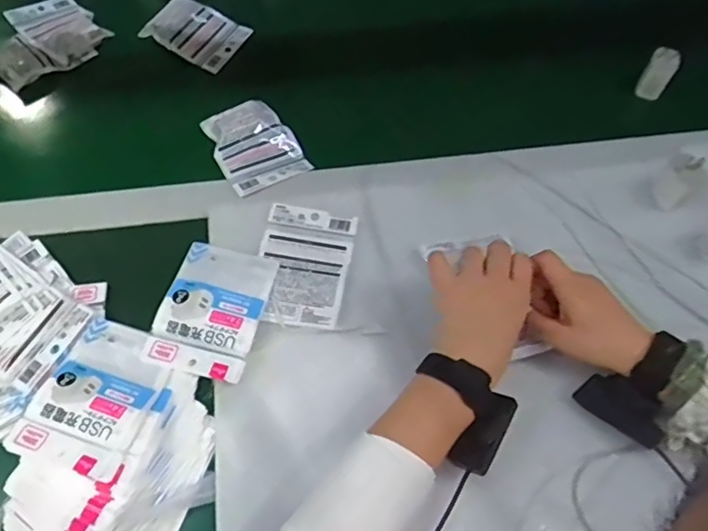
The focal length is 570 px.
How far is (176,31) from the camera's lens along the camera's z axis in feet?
2.49

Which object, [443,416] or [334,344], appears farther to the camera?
[334,344]

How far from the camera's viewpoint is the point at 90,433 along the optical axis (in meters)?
0.47

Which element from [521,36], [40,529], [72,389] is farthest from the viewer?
[521,36]

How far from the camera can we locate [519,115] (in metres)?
1.29

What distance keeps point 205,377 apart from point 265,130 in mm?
305

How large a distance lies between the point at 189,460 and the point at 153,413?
5.2 centimetres

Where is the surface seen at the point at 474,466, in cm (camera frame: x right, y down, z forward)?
(9.6, 16.2, 46.9)

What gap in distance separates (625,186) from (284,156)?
0.38 m

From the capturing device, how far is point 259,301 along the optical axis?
0.56 meters

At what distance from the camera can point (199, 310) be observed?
1.810ft

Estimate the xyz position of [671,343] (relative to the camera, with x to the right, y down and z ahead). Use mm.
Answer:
(266, 66, 504)

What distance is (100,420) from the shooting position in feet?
1.58

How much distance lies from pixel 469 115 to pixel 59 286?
1.06 m

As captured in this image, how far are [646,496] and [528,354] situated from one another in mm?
145

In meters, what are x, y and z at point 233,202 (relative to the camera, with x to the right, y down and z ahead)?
(-0.137, -0.072, 0.640)

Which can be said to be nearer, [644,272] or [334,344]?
[334,344]

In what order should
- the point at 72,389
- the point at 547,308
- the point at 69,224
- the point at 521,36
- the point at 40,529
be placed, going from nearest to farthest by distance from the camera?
the point at 40,529, the point at 72,389, the point at 547,308, the point at 69,224, the point at 521,36

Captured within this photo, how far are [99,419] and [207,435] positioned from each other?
3.74 inches

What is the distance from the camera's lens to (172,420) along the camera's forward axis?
503 millimetres

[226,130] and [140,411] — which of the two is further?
[226,130]

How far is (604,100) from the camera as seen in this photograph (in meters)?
1.11

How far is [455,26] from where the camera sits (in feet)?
3.78
